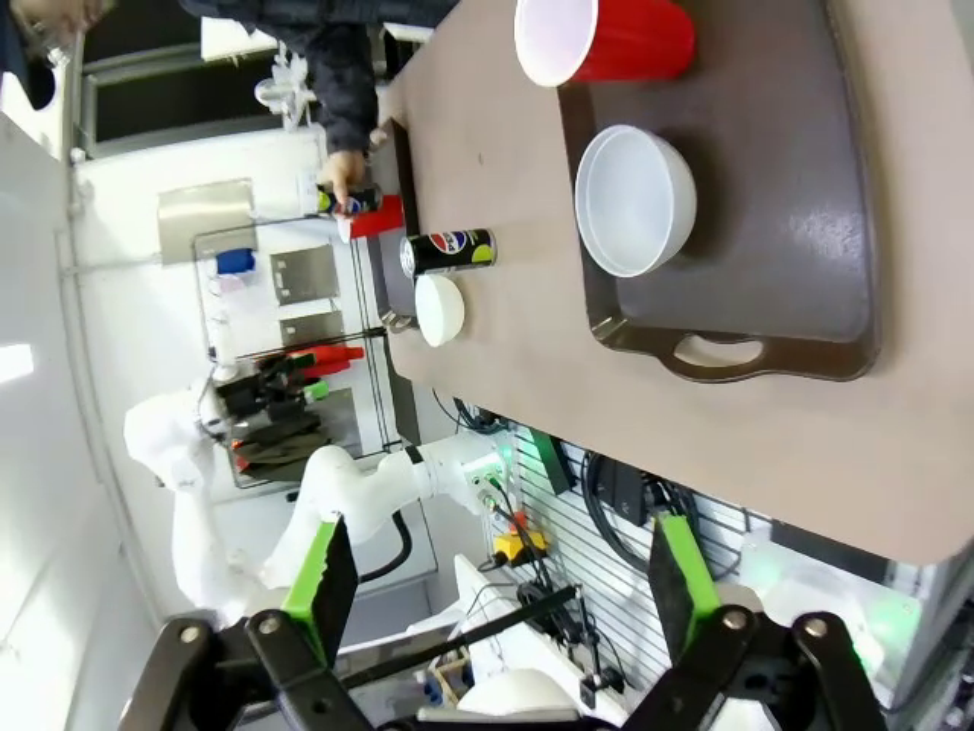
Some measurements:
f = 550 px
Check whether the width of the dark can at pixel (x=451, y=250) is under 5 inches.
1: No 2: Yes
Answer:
2
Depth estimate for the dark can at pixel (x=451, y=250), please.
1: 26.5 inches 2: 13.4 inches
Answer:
1
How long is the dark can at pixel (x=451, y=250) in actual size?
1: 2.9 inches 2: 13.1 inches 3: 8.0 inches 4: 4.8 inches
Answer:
4
